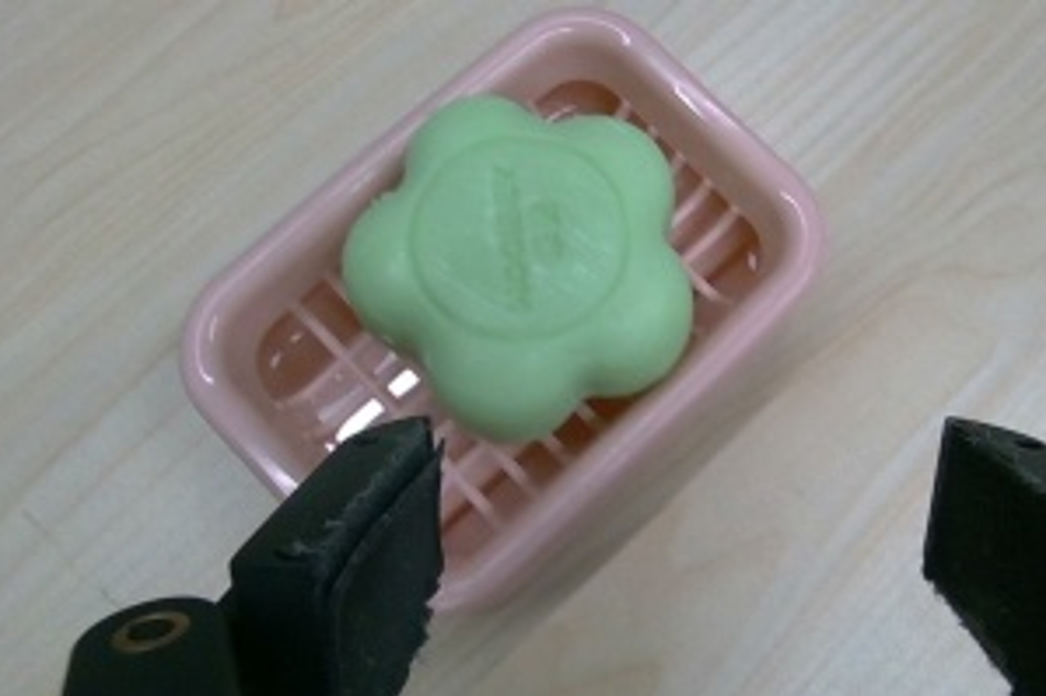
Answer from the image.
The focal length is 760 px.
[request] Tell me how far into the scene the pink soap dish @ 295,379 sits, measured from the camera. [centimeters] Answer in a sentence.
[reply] The pink soap dish @ 295,379 appears at a camera distance of 16.4 cm.
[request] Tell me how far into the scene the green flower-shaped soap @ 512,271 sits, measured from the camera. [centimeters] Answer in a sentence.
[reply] The green flower-shaped soap @ 512,271 appears at a camera distance of 13.3 cm.
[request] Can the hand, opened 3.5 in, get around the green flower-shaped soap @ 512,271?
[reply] Yes
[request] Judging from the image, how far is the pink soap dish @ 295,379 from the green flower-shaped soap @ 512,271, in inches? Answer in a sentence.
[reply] The real-world distance between the pink soap dish @ 295,379 and the green flower-shaped soap @ 512,271 is approximately 2.5 in.
